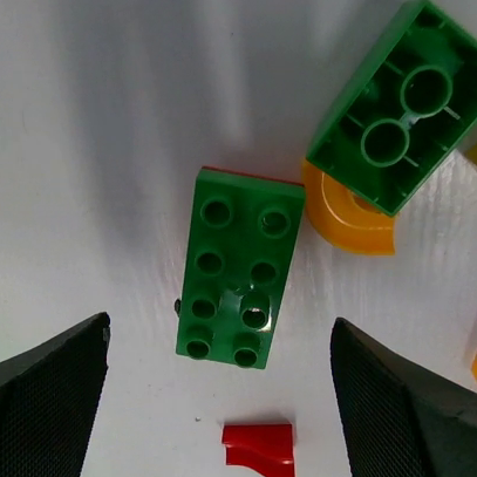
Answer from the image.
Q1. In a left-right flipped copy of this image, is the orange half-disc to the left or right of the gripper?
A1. left

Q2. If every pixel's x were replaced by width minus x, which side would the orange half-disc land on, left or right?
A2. left

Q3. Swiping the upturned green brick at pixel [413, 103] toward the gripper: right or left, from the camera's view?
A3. left

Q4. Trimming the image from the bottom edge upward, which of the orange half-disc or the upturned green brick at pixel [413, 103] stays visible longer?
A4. the upturned green brick

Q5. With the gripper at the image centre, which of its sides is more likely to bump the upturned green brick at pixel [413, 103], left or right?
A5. right

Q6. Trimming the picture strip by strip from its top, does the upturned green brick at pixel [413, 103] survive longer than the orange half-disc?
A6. no

